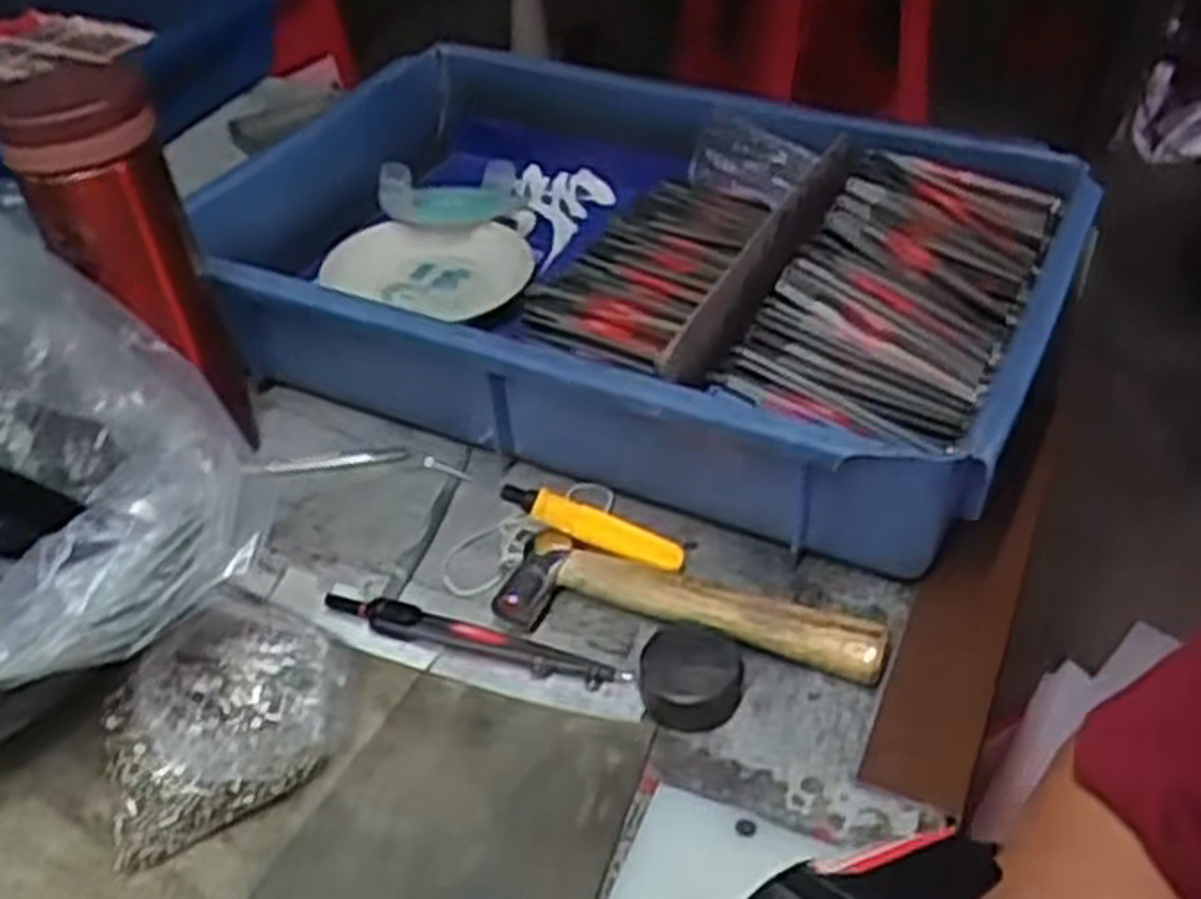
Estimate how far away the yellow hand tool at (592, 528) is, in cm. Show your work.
Edge pixels: (500, 491), (684, 561)
Real size across the view ≈ 8.6 cm
Size in pixels = √((684 - 500)² + (561 - 491)²) = 197 px
Focal length ≈ 1180 px
Distance = focal length · real size / size in pixels = 1180 · 8.6 / 197 = 51.5 cm
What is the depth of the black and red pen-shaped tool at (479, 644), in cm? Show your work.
Edge pixels: (325, 601), (634, 681)
Real size across the view ≈ 13.2 cm
Size in pixels = √((634 - 325)² + (681 - 601)²) = 319 px
Distance = focal length · real size / size in pixels = 1180 · 13.2 / 319 = 48.8 cm
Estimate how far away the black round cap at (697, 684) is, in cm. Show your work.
Edge pixels: (689, 623), (689, 732)
Real size across the view ≈ 4.3 cm
Size in pixels = 732 - 623 = 109 px
Distance = focal length · real size / size in pixels = 1180 · 4.3 / 109 = 46.6 cm
